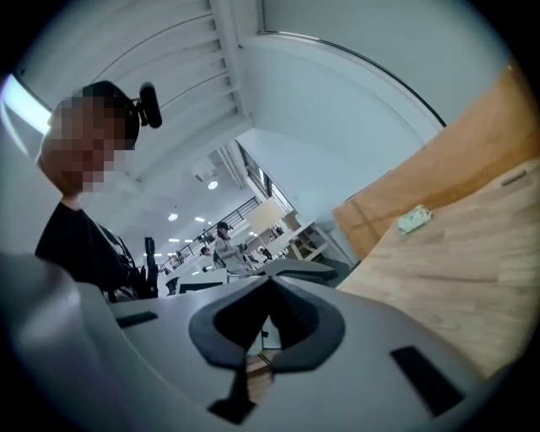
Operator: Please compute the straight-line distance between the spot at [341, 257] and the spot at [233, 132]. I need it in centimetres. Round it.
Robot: 222 centimetres
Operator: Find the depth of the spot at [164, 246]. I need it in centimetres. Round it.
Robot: 380 centimetres
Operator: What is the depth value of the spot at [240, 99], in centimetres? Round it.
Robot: 130 centimetres
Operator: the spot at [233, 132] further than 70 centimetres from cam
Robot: yes
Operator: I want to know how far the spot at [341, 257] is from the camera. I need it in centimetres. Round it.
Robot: 134 centimetres
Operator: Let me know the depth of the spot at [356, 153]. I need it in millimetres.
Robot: 712 millimetres
